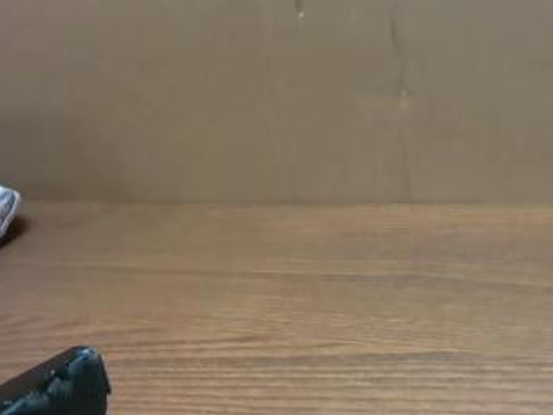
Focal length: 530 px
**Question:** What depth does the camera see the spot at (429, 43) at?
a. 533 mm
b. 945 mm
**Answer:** a

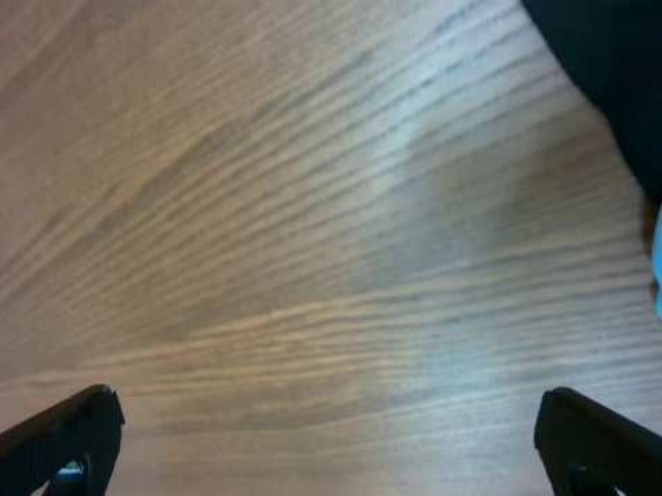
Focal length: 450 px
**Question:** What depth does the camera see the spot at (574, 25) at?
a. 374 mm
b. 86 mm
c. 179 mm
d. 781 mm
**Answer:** c

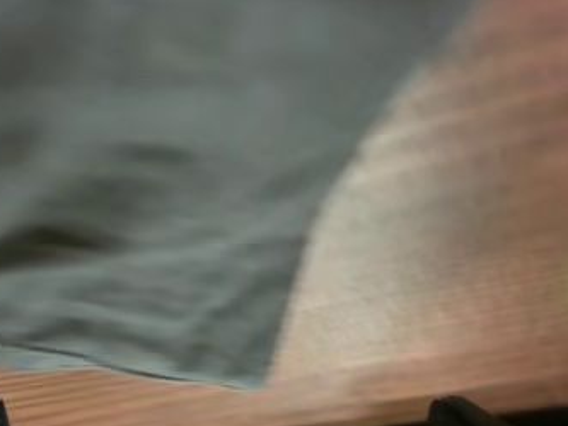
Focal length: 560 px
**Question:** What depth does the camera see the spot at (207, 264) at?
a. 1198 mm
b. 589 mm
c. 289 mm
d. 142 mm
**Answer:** d

